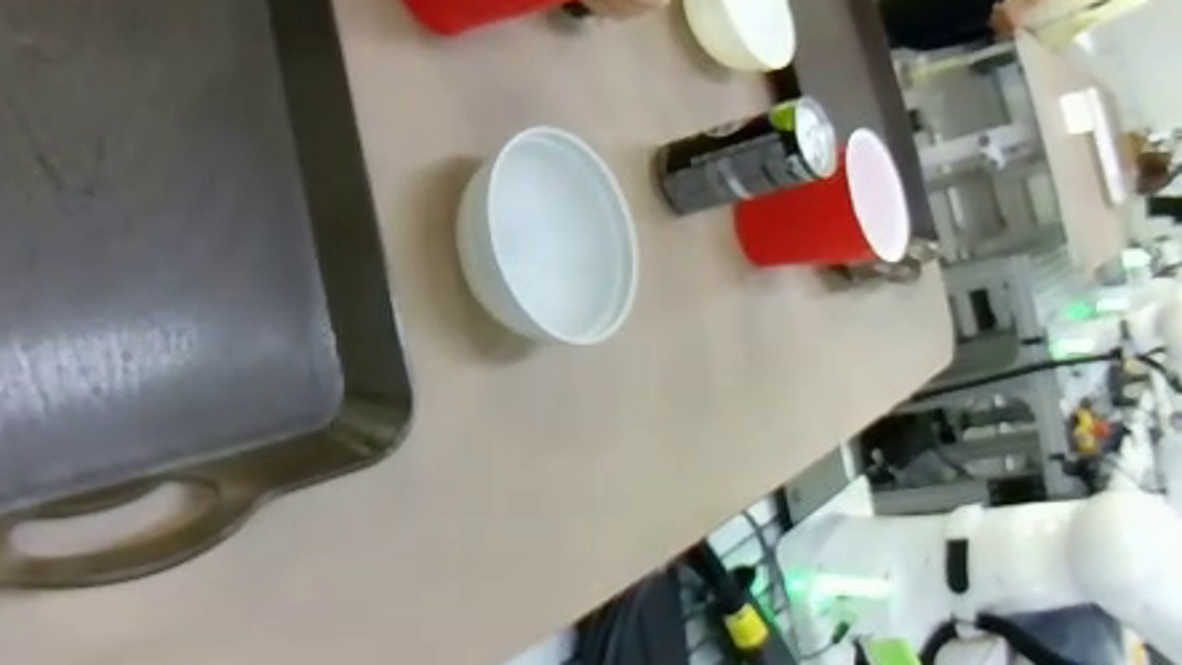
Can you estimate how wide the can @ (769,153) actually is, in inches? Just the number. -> 1.8
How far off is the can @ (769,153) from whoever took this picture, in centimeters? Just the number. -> 55.8
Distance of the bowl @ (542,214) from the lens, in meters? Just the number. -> 0.532
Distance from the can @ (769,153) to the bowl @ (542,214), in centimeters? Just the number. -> 14.4
